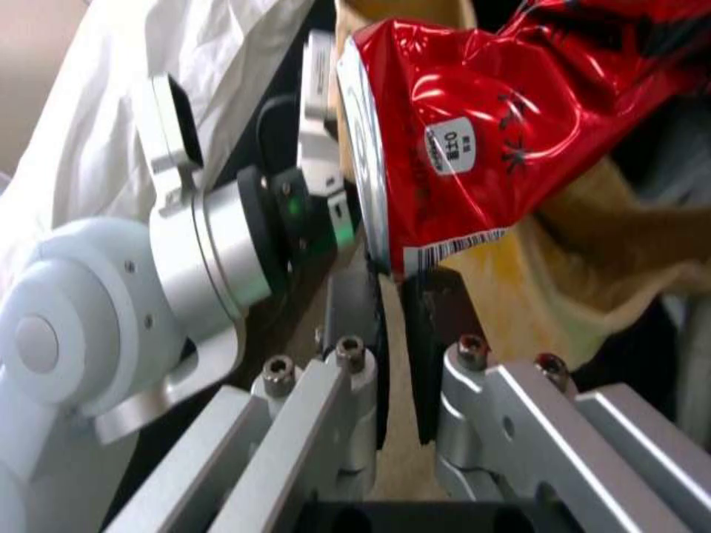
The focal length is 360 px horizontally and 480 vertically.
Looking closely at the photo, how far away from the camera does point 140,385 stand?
211 millimetres

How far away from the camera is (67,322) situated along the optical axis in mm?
188

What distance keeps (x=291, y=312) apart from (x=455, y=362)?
0.69m

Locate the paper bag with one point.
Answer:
[549,310]

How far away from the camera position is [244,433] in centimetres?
7.3

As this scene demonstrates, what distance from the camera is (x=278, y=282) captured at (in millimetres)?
230

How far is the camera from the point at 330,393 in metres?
0.07

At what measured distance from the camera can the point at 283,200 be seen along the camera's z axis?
224 mm

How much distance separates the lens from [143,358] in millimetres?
206

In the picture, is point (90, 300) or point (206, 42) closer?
point (90, 300)

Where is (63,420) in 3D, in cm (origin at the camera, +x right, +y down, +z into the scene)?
(-17.0, 6.7, 20.9)

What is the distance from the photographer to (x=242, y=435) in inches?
2.87

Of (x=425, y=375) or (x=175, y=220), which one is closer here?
(x=425, y=375)

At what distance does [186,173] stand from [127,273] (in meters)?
0.06

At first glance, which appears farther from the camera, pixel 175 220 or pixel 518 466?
pixel 175 220

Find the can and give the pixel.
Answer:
(474, 134)

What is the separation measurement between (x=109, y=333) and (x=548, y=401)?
216 millimetres

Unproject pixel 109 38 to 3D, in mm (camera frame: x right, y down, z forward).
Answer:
(-344, -240, 500)

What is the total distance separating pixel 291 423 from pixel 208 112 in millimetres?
561
